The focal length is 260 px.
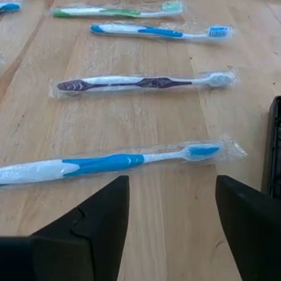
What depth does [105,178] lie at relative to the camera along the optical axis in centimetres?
19.4

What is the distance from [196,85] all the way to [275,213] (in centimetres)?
23.2

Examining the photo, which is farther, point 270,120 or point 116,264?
point 270,120

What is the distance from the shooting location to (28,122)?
0.719 feet

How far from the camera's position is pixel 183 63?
0.310 metres

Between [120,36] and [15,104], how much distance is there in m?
0.167

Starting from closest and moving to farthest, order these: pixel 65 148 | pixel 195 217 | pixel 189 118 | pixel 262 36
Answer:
1. pixel 195 217
2. pixel 65 148
3. pixel 189 118
4. pixel 262 36

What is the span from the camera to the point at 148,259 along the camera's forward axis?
0.160m

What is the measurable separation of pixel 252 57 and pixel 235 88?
8.6 cm

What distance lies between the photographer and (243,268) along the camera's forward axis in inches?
3.19

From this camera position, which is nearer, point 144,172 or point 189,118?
point 144,172

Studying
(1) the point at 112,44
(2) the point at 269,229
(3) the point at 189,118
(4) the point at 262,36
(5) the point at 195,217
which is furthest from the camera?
(4) the point at 262,36

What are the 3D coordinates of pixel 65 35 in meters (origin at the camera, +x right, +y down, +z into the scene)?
(-0.092, -0.128, 0.315)

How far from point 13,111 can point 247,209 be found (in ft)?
0.694

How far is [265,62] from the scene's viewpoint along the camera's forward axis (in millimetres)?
338

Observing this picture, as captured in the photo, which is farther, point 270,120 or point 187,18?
point 187,18

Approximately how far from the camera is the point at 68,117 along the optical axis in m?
0.229

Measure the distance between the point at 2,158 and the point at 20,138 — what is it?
0.071 feet

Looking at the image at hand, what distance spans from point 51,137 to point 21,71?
0.096 meters

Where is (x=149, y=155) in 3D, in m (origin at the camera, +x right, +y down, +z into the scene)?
(0.007, 0.012, 0.209)

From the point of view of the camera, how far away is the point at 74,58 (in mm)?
286

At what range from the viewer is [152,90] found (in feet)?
0.881

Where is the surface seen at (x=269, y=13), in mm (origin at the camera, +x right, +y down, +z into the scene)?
(236, -232, 457)
